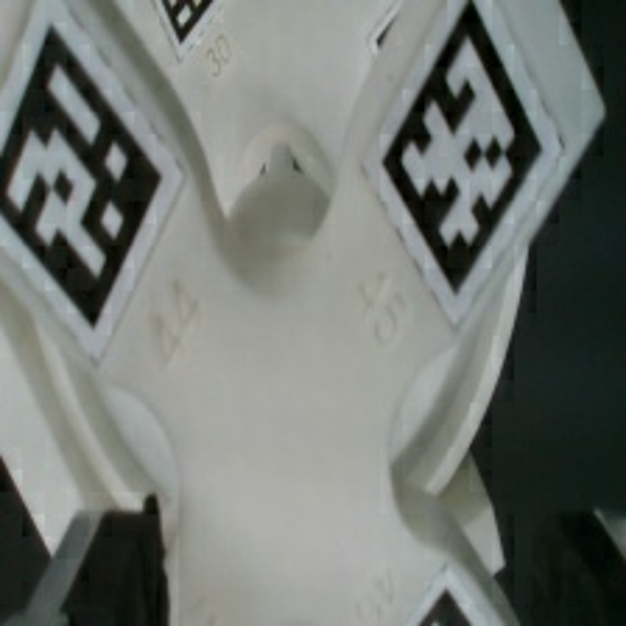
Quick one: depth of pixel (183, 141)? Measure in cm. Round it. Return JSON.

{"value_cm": 7}

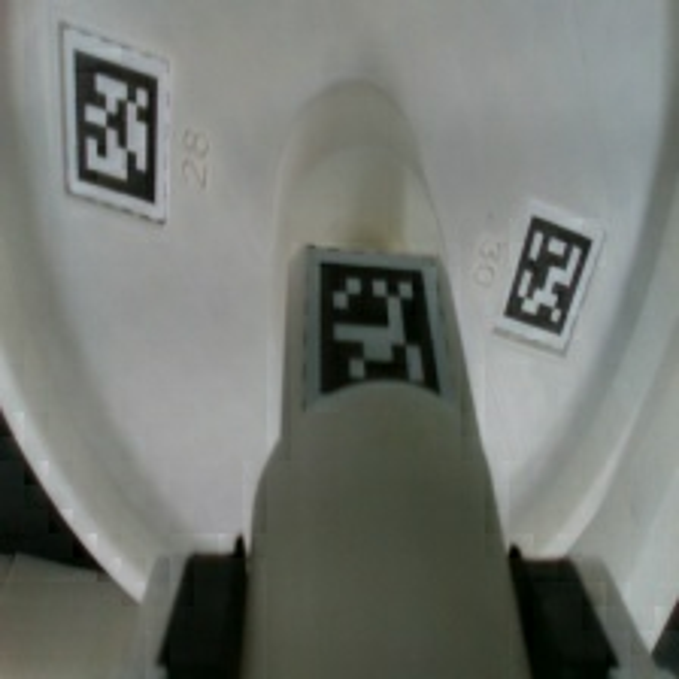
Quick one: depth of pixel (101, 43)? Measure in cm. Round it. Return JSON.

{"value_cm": 12}

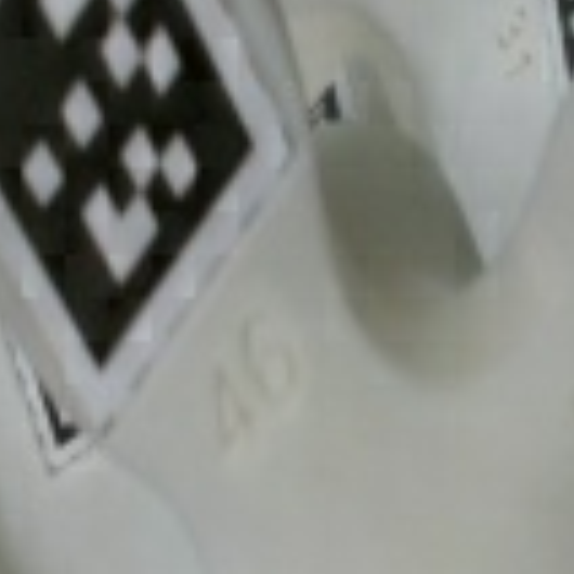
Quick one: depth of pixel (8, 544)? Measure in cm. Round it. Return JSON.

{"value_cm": 20}

